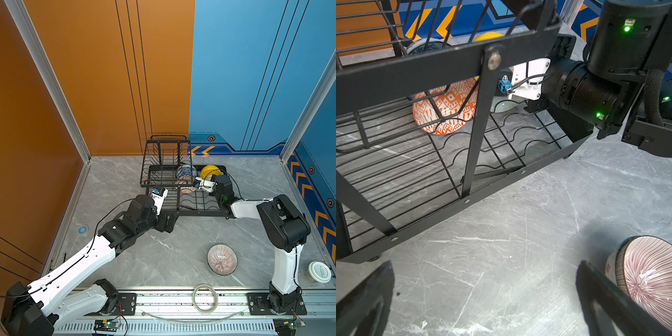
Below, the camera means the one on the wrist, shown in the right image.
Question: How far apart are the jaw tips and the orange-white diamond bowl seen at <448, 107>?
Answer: My estimate: 31.7 centimeters.

